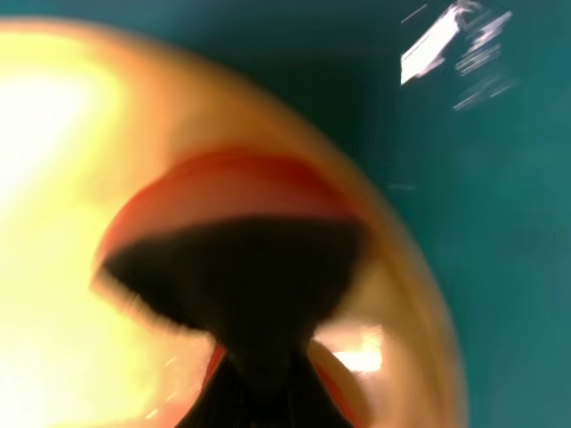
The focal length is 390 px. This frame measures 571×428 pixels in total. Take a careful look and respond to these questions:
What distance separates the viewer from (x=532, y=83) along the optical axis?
88mm

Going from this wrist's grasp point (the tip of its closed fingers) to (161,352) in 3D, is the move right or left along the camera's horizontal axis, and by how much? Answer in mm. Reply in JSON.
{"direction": "left", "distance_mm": 33}

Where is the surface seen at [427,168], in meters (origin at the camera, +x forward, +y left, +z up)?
(0.096, -0.034, 0.011)

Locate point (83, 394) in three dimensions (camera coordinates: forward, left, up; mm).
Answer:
(125, 68, -61)

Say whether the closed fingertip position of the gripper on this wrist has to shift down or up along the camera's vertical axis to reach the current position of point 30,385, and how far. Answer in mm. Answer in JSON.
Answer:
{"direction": "down", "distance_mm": 25}

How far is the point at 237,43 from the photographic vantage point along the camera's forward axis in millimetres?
92

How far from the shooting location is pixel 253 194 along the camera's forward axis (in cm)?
9.5

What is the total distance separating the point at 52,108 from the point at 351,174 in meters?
0.081

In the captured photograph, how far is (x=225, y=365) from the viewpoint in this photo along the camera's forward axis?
0.079 metres

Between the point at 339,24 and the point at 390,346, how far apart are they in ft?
0.277

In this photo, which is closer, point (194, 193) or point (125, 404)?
point (194, 193)

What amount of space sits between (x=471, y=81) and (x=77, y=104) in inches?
3.83

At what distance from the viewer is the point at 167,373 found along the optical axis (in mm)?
119

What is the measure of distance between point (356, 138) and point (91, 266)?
85 mm

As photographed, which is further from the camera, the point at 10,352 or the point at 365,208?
the point at 10,352

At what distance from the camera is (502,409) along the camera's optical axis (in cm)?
11.2

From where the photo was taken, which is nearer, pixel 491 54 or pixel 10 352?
pixel 491 54

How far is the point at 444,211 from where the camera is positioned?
9.8cm

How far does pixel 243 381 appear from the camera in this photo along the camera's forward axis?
2.93 inches

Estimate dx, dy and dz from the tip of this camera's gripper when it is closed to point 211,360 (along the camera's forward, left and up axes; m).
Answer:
(0.020, 0.017, -0.010)

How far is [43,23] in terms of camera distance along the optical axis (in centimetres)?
9.5

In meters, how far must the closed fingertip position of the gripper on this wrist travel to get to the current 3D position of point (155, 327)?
0.039

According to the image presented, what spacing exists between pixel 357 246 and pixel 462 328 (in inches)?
1.48

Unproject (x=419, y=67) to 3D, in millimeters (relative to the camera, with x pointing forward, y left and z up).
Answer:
(90, -31, 34)

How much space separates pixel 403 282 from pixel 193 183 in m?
0.061
